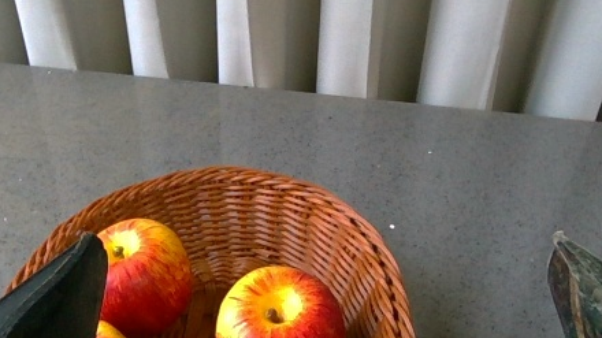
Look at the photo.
**Relative to the hand, does the wicker basket @ [241, 219] fall on the left or right?**
left

**How far forward, along the gripper's axis, is the red apple @ [281, 330] from the tips of the jaws? Measure in centimeters. Leave out the unit.**
11.8

**What move in the plane at right angles to the fingers makes the tool tip face the red apple @ [281, 330] head-on? Measure in centimeters. Leave out the unit. Count right and down as positive.**
-0.4, +15.9

**depth of the wicker basket @ [241, 219]
Measure in centimeters. Leave out the unit.**
42.0

